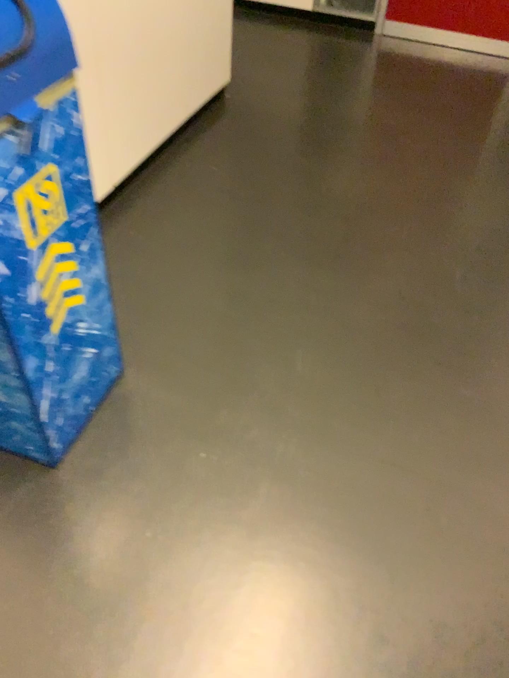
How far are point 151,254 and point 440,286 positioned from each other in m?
1.09

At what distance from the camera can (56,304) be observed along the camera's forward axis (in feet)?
4.11

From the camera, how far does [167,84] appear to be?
8.16ft

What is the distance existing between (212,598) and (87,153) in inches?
62.9

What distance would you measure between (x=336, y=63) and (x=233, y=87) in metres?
0.80

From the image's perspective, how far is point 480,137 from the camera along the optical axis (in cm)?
303

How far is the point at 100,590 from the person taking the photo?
1.26 metres

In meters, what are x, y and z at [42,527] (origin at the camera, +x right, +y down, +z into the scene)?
(-0.51, 0.47, 1.36)

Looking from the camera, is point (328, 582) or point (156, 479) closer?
point (328, 582)

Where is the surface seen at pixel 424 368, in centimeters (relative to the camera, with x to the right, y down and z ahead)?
(55, 12, 181)

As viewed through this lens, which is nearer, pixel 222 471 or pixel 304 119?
pixel 222 471

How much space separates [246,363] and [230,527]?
1.79ft

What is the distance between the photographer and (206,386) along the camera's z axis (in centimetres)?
170

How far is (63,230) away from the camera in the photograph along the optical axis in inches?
47.6

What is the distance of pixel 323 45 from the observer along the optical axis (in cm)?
391

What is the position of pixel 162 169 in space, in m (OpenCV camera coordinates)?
(-0.42, -0.75, 2.61)

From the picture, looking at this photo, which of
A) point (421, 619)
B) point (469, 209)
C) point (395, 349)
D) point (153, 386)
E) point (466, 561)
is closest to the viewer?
point (421, 619)

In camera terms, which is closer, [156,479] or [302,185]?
[156,479]

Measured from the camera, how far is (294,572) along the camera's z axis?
4.34 feet

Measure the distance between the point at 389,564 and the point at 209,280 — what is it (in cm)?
113

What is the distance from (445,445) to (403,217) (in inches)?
46.3

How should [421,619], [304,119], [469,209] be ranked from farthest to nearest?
[304,119] > [469,209] > [421,619]

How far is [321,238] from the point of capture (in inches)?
90.3
